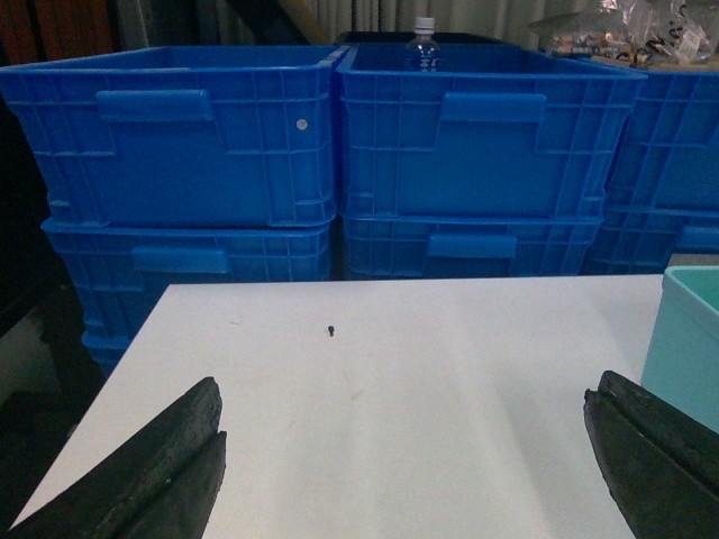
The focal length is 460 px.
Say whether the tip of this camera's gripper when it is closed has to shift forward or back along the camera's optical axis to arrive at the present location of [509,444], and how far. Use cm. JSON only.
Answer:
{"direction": "forward", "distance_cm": 22.0}

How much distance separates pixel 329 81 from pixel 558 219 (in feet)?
0.975

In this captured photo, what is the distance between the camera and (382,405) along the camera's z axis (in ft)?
1.155

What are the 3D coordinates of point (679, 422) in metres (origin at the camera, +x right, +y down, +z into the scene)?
(0.054, 0.025, 0.080)

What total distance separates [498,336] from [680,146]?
32.5 centimetres

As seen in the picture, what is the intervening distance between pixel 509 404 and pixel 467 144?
0.273m

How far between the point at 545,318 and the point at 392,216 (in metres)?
0.199

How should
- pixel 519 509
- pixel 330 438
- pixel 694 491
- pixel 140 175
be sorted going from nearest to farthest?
pixel 694 491, pixel 519 509, pixel 330 438, pixel 140 175

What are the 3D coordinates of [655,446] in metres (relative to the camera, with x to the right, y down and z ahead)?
(0.051, 0.030, 0.082)

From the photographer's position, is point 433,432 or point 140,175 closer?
point 433,432

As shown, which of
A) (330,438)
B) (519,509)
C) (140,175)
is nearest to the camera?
(519,509)

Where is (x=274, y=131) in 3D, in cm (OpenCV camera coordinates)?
(-9.3, -14.5, 43.6)

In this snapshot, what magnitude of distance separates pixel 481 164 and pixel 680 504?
45.1cm

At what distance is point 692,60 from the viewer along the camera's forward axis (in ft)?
2.200

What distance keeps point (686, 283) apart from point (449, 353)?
18.7 cm

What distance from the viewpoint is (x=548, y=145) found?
18.95 inches

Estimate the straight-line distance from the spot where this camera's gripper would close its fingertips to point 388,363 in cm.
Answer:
29.9

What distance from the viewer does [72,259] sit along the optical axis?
0.513 meters

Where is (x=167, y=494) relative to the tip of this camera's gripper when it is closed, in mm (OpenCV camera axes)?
(-43, 13, -23)

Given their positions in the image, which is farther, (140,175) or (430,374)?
(140,175)

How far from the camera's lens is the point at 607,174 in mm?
508

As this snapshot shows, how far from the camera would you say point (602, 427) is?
0.099m

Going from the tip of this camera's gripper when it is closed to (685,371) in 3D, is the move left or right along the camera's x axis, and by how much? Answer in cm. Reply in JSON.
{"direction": "right", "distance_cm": 19.7}

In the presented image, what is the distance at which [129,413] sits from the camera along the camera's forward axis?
344 mm

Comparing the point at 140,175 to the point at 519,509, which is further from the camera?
the point at 140,175

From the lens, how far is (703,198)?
0.550 m

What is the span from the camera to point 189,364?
1.292 ft
